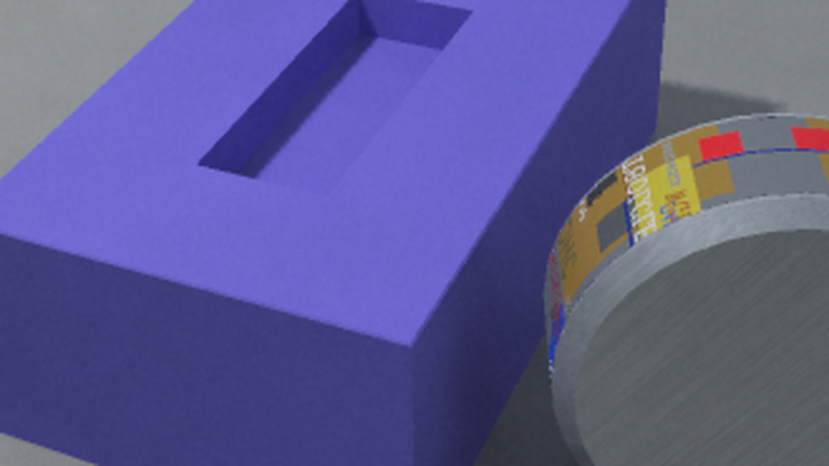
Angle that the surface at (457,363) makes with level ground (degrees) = 90
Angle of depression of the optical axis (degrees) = 36
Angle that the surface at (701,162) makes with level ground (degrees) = 23
